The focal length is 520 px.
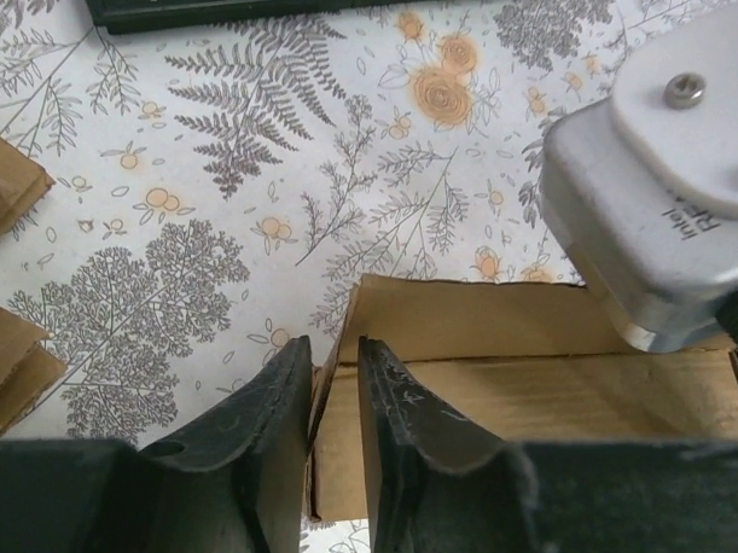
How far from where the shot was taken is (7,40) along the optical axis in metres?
0.258

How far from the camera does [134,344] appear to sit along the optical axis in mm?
239

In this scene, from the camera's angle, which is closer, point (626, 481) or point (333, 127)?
point (626, 481)

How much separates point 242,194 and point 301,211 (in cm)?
3.3

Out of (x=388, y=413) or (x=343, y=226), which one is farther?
(x=343, y=226)

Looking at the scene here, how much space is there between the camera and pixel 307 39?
1.062 ft

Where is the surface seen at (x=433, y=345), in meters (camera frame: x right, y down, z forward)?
(0.020, 0.022, 0.167)

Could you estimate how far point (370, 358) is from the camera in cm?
12.2

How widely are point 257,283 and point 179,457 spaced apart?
0.677 feet

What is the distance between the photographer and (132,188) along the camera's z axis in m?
0.259

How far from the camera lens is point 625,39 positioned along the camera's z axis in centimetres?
43.7

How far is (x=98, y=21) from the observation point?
257 mm

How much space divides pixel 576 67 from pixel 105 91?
0.334 m

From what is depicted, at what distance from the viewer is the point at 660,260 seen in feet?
0.251

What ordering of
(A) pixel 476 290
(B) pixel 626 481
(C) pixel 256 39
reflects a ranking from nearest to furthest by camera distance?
(B) pixel 626 481, (A) pixel 476 290, (C) pixel 256 39

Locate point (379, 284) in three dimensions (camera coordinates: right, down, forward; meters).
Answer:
(0.003, 0.002, 0.139)

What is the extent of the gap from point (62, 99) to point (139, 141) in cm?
4.3

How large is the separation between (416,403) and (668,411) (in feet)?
0.506

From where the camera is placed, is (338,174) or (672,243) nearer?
(672,243)

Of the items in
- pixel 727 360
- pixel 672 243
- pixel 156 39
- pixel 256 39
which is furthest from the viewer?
pixel 256 39

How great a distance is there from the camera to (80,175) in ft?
0.825

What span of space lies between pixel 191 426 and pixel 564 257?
0.310 meters

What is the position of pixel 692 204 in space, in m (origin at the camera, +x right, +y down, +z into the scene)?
(0.048, -0.011, 0.079)
